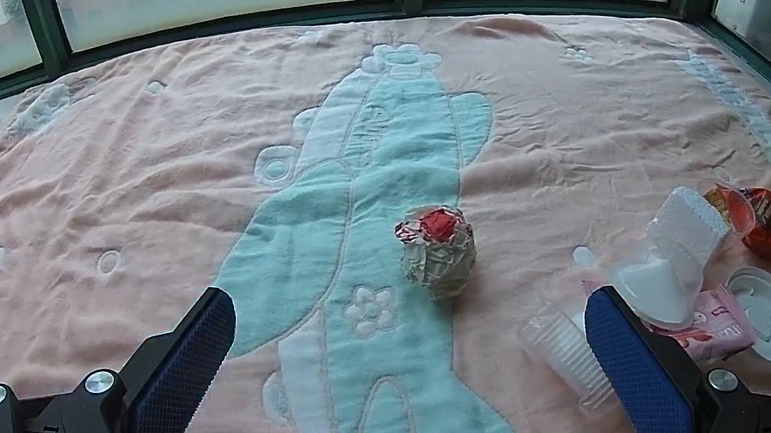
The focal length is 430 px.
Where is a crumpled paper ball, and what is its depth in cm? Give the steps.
Location: (437, 251)
Edge pixels: (426, 206), (452, 297)
Apparent size = sqrt((452 - 426)^2 + (297 - 206)^2) = 95 px
True size ≈ 6.4 cm
Depth = focal length * true size / apparent size = 430 * 6.4 / 95 = 29.0 cm
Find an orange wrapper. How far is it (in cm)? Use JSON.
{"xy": [759, 220], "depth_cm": 29.8}
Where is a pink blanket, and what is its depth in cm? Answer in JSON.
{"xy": [126, 184], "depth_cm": 36.0}
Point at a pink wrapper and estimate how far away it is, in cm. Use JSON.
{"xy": [720, 325], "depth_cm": 21.0}
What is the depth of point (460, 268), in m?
0.28
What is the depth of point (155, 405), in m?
0.07
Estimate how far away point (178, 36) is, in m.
0.59
